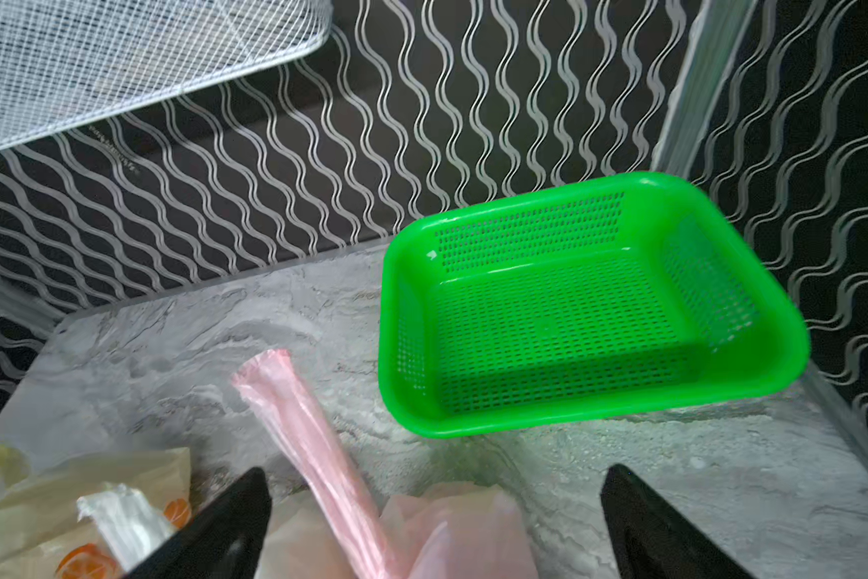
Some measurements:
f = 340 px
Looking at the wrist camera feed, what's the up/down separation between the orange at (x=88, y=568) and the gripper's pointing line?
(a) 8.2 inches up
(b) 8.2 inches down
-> b
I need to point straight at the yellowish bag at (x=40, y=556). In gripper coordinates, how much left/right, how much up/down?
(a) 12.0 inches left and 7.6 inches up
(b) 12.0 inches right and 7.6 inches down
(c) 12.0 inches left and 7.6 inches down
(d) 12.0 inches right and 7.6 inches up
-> c
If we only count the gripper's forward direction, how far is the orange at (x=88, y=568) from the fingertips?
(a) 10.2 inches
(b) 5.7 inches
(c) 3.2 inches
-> c
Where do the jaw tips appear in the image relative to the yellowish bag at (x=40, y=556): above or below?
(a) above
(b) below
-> a
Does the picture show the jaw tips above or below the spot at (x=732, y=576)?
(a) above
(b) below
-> a
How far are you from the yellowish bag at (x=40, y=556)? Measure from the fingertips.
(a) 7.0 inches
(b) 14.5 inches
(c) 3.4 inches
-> b
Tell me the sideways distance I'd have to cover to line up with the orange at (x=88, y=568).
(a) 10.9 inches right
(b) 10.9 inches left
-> b
